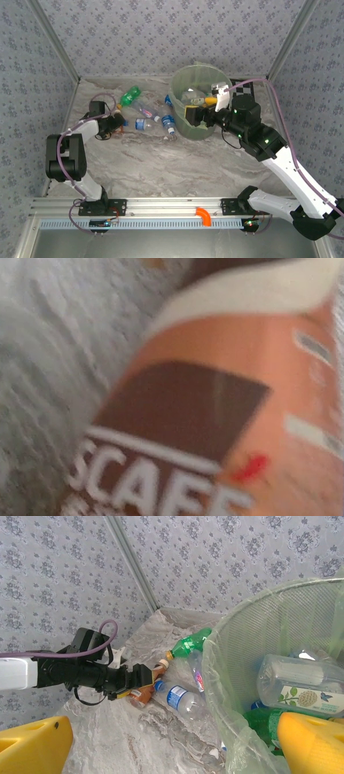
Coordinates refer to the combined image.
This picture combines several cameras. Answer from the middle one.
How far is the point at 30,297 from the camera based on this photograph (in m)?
0.11

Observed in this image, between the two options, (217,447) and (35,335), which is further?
(35,335)

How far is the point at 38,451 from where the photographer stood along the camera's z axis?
113 millimetres

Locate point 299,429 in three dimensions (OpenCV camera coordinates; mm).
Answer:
(22, 7, 79)

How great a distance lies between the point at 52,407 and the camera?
11.4 cm

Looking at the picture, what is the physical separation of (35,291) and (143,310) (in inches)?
1.12

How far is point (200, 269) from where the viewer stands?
97 millimetres

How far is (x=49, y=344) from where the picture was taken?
0.369 feet

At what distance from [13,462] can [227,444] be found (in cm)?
6.2

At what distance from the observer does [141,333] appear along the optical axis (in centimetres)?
12.2

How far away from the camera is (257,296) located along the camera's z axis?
87 millimetres

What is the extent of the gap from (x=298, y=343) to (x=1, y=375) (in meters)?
0.07

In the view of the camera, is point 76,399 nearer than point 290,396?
No

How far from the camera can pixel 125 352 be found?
120 mm

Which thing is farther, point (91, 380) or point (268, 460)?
point (91, 380)

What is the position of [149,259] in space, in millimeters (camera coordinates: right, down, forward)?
(-6, -34, 121)

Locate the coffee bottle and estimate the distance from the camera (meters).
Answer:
(210, 468), 0.073 meters
